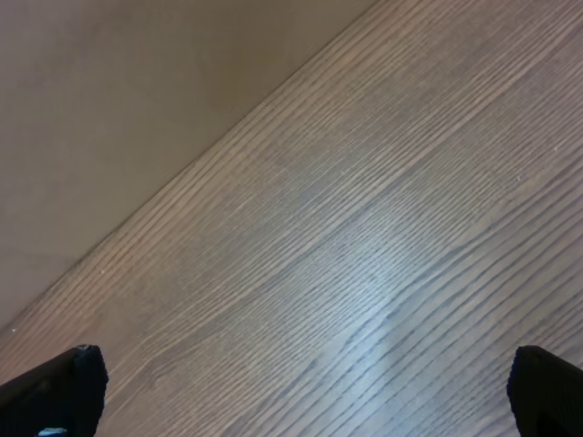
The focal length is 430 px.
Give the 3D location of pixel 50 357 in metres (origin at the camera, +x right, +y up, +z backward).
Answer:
(-0.278, -0.161, -0.495)

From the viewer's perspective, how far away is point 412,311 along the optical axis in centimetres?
38.1

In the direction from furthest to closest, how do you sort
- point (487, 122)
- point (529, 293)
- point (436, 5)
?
point (436, 5) > point (487, 122) > point (529, 293)

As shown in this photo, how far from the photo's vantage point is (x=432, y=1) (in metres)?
0.438

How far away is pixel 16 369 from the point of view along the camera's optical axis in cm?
50.7

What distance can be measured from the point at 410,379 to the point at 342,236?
0.143 meters

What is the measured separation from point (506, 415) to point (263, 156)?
329 mm

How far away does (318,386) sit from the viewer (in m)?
0.394

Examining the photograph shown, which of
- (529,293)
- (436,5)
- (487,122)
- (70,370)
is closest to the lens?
(70,370)

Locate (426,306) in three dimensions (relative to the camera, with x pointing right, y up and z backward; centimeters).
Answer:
(12.1, -7.9, -37.9)

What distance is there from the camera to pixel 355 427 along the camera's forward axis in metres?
0.376

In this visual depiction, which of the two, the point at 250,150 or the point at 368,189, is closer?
the point at 368,189

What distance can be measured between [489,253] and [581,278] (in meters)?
0.073

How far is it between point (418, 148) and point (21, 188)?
0.363 meters

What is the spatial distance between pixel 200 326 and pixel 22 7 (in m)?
0.311

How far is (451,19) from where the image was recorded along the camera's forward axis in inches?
16.87

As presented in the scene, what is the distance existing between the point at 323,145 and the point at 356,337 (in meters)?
0.195

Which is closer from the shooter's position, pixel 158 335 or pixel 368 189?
pixel 368 189

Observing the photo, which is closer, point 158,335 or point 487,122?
point 487,122

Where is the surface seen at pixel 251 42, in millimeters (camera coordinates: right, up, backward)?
(-38, 166, -400)

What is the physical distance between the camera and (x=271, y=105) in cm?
47.3

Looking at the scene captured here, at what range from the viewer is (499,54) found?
15.96 inches

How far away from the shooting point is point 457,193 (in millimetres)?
391
